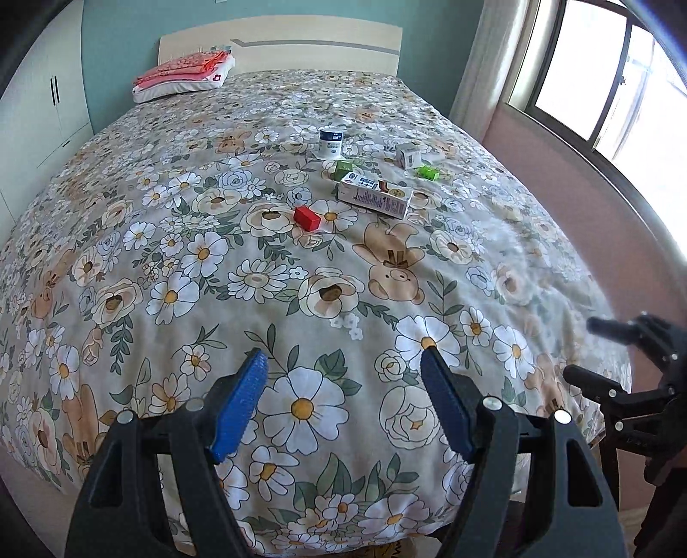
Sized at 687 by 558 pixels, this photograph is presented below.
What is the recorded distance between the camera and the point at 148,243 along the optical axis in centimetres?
31.8

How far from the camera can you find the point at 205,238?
1.108 feet

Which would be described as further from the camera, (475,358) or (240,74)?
(240,74)

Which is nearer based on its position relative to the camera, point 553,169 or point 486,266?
point 486,266

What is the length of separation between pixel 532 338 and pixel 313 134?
2.194 ft

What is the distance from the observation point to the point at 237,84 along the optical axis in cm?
108.7

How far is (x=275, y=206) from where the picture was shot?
0.408 metres

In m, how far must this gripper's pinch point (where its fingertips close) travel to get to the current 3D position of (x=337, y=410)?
0.121

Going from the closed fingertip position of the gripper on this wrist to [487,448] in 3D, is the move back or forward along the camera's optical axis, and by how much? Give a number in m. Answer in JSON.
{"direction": "back", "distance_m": 0.077}

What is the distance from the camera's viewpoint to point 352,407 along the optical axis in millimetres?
224

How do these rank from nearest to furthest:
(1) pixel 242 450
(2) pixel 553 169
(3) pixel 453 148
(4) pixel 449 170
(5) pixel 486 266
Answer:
(1) pixel 242 450
(5) pixel 486 266
(4) pixel 449 170
(3) pixel 453 148
(2) pixel 553 169

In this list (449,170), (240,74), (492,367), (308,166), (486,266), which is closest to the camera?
(492,367)

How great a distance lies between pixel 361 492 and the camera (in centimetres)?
18.3

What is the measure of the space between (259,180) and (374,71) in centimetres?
168.3

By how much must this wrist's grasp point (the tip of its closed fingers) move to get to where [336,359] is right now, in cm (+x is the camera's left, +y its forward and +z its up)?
(0.9, 12.4, -3.9)

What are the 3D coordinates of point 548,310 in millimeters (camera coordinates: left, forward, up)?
(-340, 347, -43)

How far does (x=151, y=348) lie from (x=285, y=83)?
1.447 m

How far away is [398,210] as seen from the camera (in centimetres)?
41.3

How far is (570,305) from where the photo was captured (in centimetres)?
36.7

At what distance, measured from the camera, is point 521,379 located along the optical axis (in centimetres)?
26.2

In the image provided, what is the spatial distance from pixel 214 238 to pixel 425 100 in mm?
2117

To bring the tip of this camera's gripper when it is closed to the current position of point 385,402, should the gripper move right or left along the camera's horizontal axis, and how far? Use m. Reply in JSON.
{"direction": "right", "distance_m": 0.037}

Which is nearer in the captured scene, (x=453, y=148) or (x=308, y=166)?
(x=308, y=166)

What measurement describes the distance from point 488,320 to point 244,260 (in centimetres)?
33.2

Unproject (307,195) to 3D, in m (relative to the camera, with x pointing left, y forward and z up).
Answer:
(0.068, 0.433, 0.156)

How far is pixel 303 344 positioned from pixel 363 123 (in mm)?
746

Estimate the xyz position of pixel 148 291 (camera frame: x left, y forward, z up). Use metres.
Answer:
(0.262, 0.276, -0.008)
